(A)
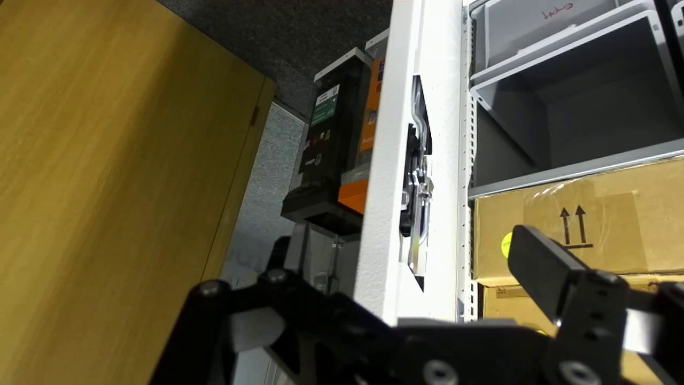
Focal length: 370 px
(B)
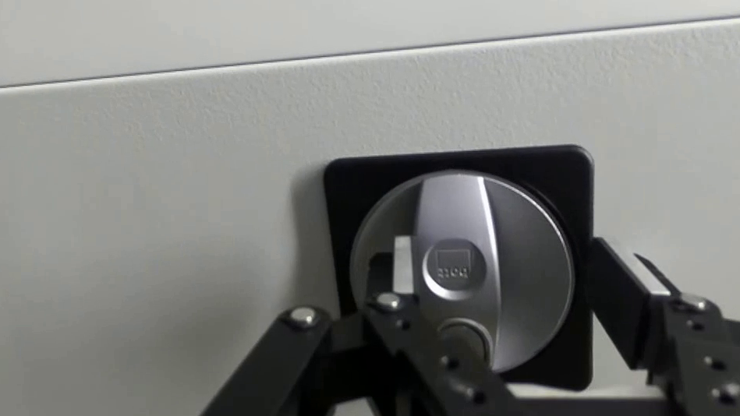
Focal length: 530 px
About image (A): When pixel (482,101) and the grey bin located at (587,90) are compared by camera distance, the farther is the grey bin located at (587,90).
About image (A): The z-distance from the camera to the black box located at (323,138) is 133.7 centimetres.
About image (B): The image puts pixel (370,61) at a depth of 20.2 centimetres.
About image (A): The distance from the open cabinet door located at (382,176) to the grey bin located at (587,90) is 151.8 centimetres.
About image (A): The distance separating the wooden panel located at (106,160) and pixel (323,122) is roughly 73.9 centimetres.
